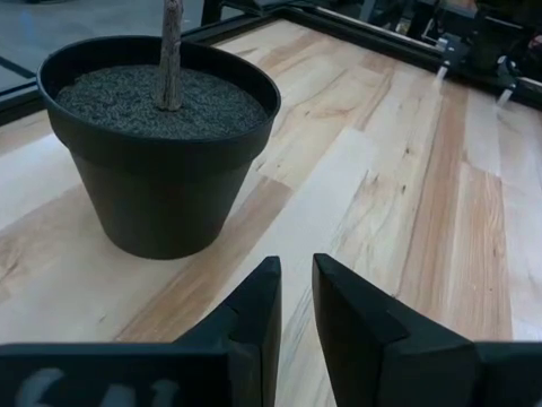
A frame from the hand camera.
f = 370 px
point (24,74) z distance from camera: 212.2 centimeters.
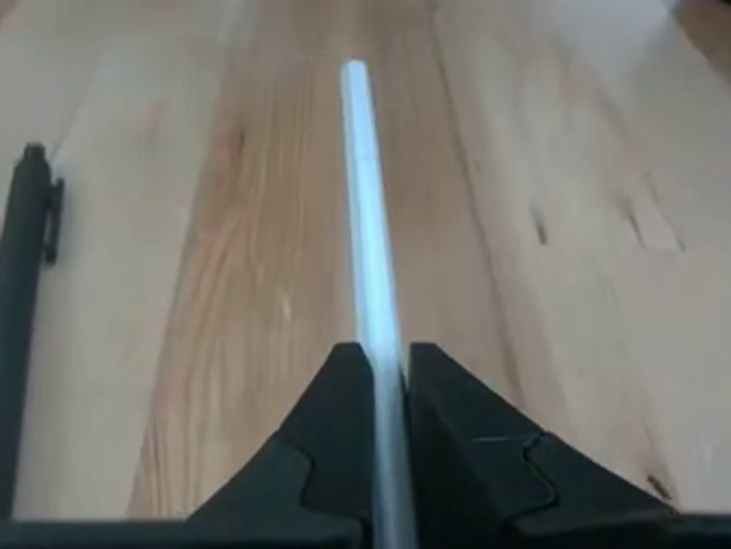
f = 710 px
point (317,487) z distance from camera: 6.4 centimeters.
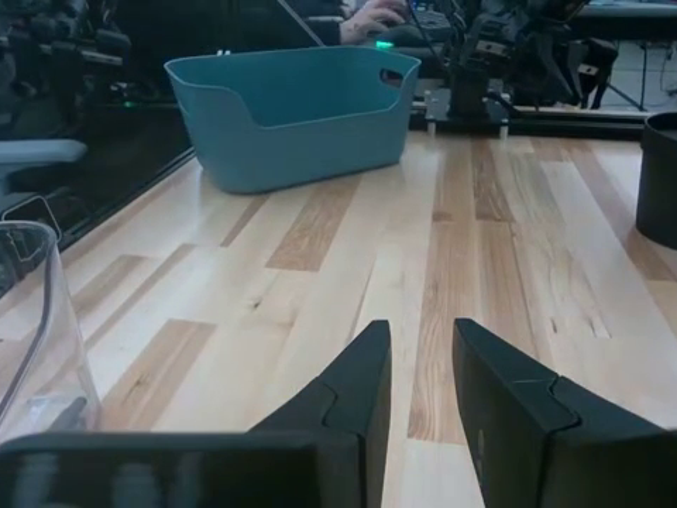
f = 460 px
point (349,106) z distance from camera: 68.0 centimeters.
